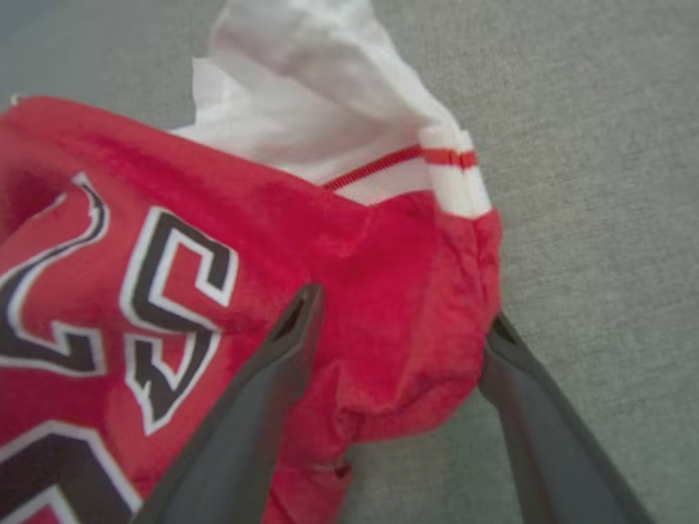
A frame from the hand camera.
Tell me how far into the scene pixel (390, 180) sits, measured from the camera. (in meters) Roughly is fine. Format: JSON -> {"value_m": 0.11}
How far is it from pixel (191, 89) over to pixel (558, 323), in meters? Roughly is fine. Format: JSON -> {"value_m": 0.18}
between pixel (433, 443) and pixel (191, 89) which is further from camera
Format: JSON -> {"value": "pixel (191, 89)"}
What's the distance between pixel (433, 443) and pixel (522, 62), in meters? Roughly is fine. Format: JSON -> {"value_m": 0.13}
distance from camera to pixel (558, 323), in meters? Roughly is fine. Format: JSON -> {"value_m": 0.10}
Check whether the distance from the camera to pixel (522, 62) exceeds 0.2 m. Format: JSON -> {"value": false}
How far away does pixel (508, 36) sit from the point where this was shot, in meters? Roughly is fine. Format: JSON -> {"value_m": 0.13}
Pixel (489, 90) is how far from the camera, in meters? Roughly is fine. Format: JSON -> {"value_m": 0.13}
